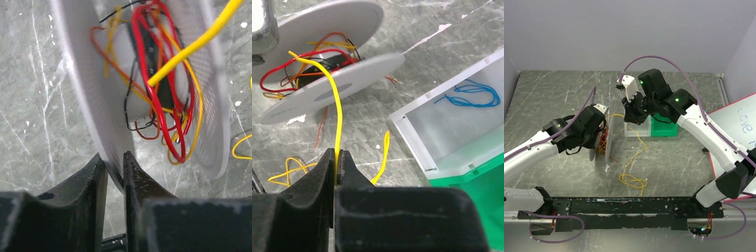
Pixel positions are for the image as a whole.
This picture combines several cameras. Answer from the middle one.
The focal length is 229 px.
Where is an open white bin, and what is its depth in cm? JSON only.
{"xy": [478, 120], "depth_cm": 37.5}
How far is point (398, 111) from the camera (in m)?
0.345
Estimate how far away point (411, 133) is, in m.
0.347
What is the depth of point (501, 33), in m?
0.369
